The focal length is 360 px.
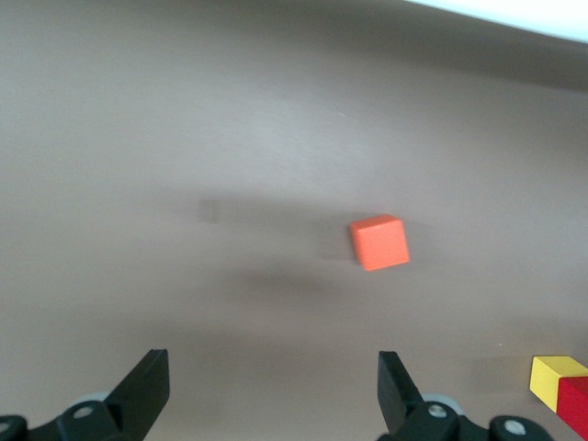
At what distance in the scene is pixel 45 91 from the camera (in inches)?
16.03

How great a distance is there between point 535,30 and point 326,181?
11.69 inches

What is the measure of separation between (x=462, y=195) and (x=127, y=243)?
1.362 feet

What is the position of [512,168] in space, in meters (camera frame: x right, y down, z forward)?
(0.263, -0.068, 0.431)

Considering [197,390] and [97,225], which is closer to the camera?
[97,225]

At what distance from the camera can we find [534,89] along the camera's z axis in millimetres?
418

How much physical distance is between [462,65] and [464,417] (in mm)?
418

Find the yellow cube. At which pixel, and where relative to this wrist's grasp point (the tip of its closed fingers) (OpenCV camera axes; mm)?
(550, 378), offset (326, 130, 274)

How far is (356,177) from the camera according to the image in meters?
0.429

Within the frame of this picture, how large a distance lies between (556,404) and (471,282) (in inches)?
6.80

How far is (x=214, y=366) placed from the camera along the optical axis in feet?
1.505

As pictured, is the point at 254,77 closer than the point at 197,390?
Yes

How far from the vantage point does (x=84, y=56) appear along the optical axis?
1.322 feet

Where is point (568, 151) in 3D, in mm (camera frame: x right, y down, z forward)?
(330, -89, 429)

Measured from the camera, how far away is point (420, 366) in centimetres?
46.5

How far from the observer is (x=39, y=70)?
0.404 metres

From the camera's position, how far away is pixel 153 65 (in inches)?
15.99

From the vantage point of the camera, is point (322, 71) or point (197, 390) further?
point (197, 390)
